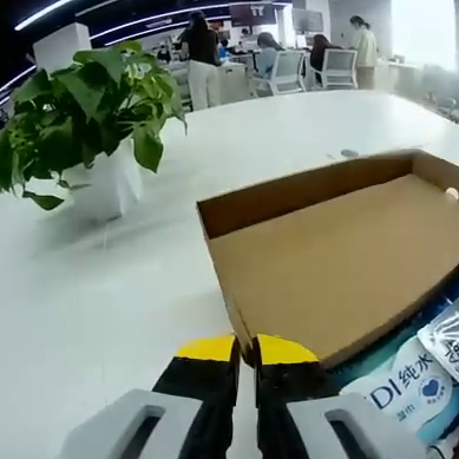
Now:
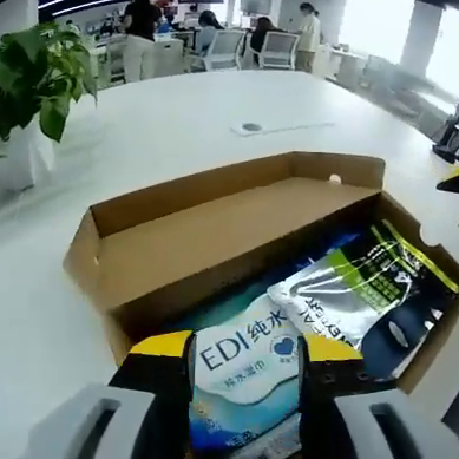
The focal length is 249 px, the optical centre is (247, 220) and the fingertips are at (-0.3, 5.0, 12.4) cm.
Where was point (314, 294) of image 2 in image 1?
[455, 335]
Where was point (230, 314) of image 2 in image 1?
[381, 361]
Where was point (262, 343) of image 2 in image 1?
[412, 388]
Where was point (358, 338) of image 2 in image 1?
out of view
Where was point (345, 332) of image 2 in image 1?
out of view
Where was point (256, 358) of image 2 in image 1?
[407, 402]
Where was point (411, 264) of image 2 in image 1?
out of view
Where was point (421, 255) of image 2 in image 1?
out of view
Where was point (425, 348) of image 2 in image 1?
out of view
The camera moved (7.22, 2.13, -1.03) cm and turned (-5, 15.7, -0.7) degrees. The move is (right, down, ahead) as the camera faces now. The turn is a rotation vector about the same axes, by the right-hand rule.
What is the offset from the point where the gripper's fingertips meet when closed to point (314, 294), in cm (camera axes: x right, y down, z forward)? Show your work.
Same point in image 1: (455, 335)
Lens distortion: too large to triangulate
Depth ≈ 19.5 cm
Right of the camera ≈ 5.6 cm
Down from the camera ≈ 6.1 cm
From the fingertips = (right, down, depth) - fingertips = (5.6, 6.1, 19.5) - (-0.3, 5.0, 12.4) = (5.9, 1.1, 7.1) cm
Between the fingers? no
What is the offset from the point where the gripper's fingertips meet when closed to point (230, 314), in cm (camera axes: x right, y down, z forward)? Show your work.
Same point in image 1: (381, 361)
Lens distortion: too large to triangulate
Depth ≈ 19.3 cm
Right of the camera ≈ -1.4 cm
Down from the camera ≈ 7.7 cm
From the fingertips = (right, down, depth) - fingertips = (-1.4, 7.7, 19.3) - (-0.3, 5.0, 12.4) = (-1.1, 2.7, 6.9) cm
Between the fingers? no
